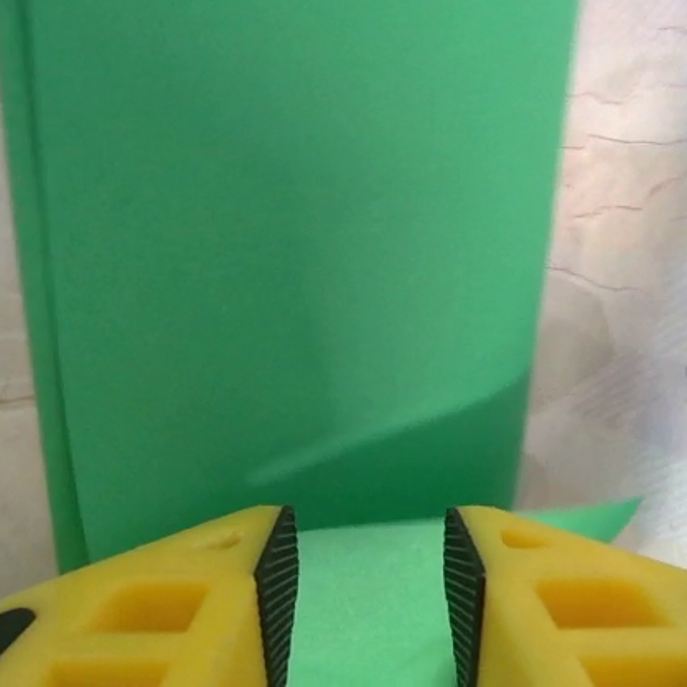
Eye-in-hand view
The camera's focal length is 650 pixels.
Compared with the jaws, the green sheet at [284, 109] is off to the left.
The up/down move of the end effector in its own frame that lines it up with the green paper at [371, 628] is forty-two millimetres down.
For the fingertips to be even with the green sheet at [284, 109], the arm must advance twenty-two millimetres.
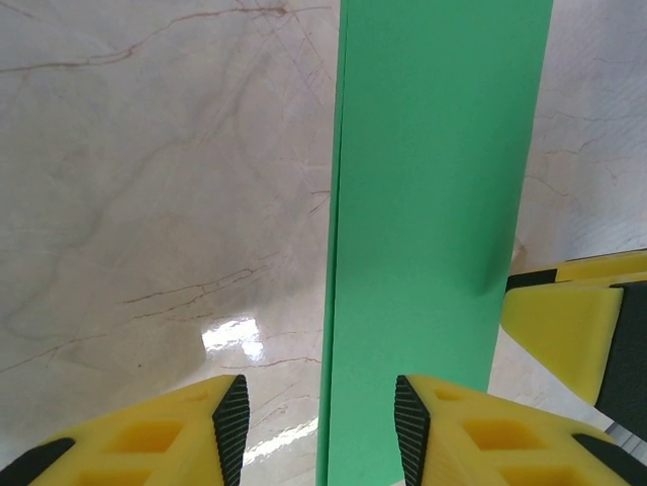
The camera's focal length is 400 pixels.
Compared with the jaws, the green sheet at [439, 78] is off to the right.
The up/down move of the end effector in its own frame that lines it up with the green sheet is sixty-five millimetres up.
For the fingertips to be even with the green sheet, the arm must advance sixty-eight millimetres.
